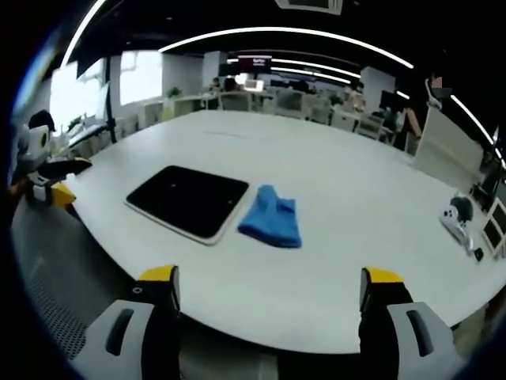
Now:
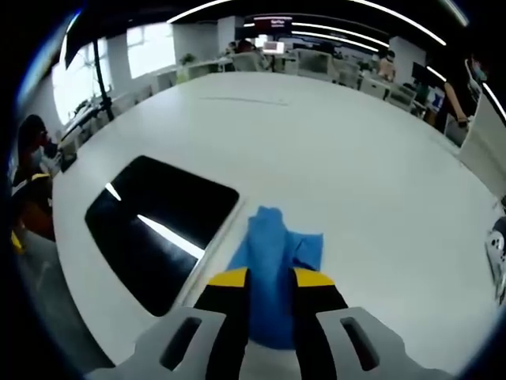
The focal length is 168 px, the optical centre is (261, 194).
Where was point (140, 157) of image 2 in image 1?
[170, 166]
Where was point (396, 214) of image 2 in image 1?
[342, 195]
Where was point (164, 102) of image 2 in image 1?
[170, 131]
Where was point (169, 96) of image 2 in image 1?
[172, 127]
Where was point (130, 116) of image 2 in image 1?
[139, 139]
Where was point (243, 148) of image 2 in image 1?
[245, 164]
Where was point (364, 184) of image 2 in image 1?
[319, 181]
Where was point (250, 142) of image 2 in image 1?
[248, 162]
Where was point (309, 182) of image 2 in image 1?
[285, 180]
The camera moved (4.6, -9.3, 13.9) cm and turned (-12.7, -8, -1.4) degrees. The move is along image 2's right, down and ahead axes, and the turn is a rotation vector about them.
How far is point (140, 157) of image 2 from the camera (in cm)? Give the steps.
Same point in image 1: (170, 166)
Lens distortion: too large to triangulate
Depth ≈ 23.8 cm
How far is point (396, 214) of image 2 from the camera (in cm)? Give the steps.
Same point in image 1: (342, 195)
Lens distortion: too large to triangulate
Depth ≈ 16.9 cm
